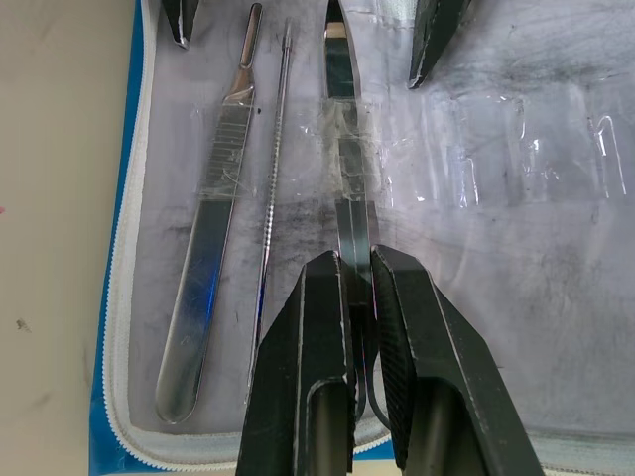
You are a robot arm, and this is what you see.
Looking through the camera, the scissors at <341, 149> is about 11.9 cm away.
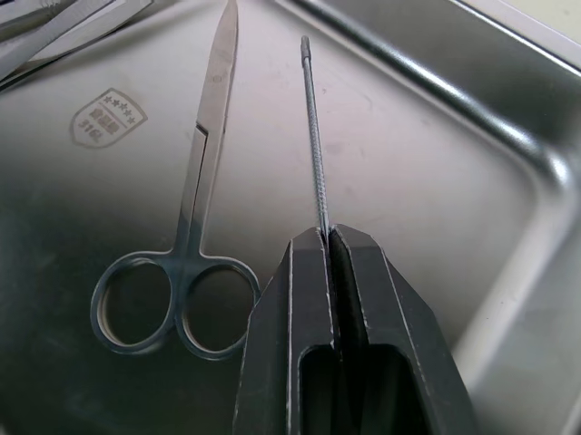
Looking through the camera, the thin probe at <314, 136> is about 12.5 cm away.
